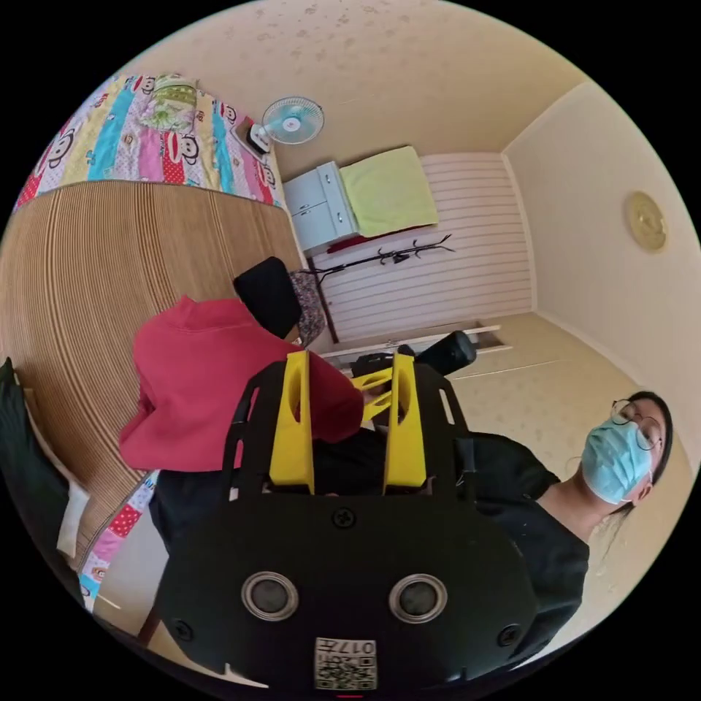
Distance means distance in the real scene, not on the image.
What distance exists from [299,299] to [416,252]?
1650 millimetres

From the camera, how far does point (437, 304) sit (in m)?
2.248

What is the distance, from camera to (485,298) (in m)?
2.108

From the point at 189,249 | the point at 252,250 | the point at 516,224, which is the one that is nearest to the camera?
the point at 189,249

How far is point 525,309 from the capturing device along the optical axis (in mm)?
2052

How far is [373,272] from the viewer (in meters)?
2.244

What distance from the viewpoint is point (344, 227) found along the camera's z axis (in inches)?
67.92

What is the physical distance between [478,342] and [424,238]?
124.3 centimetres

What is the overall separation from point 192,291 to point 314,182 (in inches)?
72.31

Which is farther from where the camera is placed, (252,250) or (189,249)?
(252,250)

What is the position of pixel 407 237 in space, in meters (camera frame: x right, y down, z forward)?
(0.583, -1.300, 1.977)

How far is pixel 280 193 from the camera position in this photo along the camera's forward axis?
96.0 cm

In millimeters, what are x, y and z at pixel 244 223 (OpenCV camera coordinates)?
(-476, -584, 715)

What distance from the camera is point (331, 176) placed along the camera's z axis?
4.946 ft

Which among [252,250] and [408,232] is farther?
[408,232]

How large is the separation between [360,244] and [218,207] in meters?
1.774

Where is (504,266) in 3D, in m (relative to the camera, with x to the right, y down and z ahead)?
(1.793, -1.083, 1.917)

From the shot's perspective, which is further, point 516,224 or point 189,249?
point 516,224

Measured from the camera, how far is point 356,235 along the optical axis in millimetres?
1896

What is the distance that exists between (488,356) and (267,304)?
1.713 meters

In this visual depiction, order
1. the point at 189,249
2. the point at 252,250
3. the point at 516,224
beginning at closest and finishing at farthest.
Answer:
the point at 189,249, the point at 252,250, the point at 516,224

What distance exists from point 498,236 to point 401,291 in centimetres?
138.6

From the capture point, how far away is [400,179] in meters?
1.546
